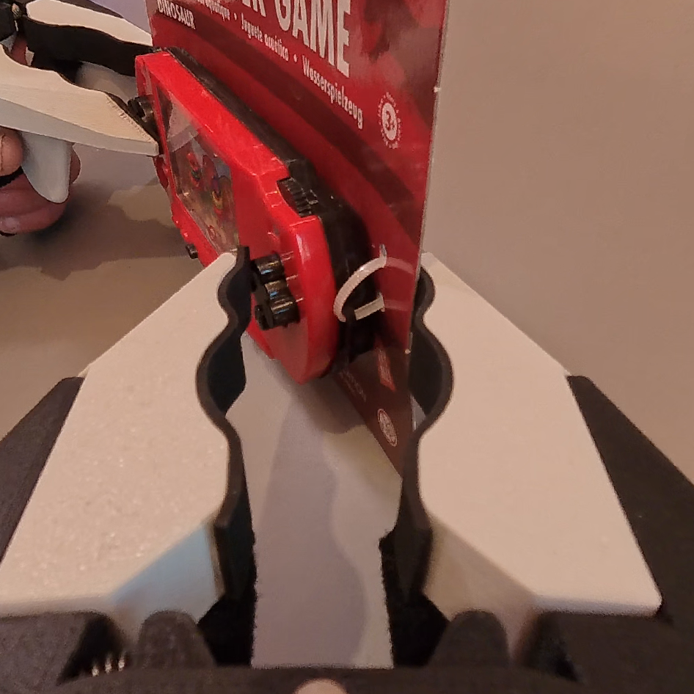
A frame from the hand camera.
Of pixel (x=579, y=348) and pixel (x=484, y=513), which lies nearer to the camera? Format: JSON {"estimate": "pixel (x=484, y=513)"}
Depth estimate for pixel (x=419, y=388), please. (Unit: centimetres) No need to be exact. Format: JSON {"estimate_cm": 11}
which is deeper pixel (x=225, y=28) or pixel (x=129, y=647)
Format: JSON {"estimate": "pixel (x=225, y=28)"}
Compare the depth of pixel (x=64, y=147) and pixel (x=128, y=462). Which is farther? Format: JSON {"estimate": "pixel (x=64, y=147)"}
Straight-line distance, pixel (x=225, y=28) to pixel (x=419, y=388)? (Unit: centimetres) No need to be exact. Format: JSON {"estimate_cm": 12}
